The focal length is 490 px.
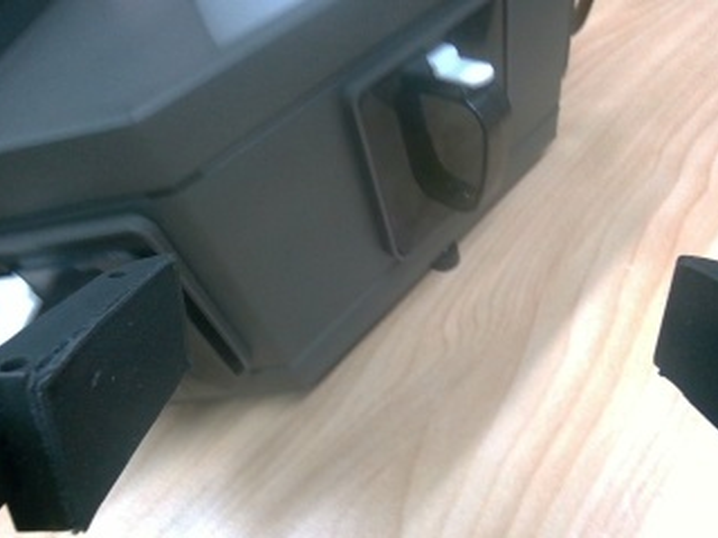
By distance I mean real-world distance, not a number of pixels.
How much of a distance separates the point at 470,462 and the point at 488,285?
0.08 meters

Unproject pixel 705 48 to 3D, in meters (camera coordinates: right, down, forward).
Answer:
(0.220, -0.140, 0.297)

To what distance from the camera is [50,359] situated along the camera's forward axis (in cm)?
5.9

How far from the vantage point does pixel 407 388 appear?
193 millimetres

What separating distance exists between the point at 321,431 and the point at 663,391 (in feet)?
0.42

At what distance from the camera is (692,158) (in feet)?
0.78

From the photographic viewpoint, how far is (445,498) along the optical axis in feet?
0.54

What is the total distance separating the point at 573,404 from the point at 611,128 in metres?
0.17

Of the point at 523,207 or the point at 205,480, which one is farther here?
the point at 523,207

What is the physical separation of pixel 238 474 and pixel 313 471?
2.9 centimetres

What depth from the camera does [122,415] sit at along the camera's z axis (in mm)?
71

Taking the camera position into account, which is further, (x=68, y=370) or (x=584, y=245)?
(x=584, y=245)

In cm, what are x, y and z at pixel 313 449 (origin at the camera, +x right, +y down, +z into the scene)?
(-1.7, 6.8, 18.5)

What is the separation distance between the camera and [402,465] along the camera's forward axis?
0.573ft

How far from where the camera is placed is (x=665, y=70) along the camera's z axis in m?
0.29

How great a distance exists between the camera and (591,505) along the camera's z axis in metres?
0.15

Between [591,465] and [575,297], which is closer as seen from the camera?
[591,465]
